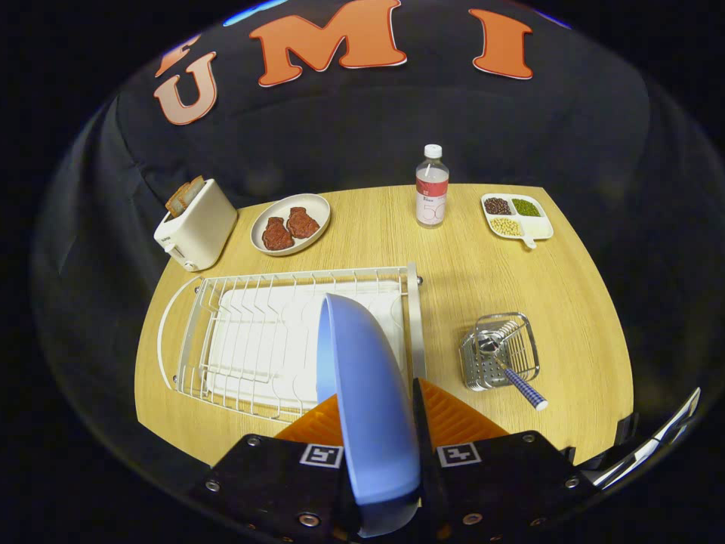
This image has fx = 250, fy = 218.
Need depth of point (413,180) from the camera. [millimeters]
It's 595 mm away.
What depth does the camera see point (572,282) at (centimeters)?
About 33.0 cm.
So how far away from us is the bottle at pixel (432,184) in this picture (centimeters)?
Its depth is about 37.3 cm.
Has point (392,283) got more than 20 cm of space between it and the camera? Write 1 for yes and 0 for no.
1
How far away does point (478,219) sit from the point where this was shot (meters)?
Around 0.461 m.
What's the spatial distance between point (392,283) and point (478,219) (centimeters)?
Best guess: 25.0 cm.
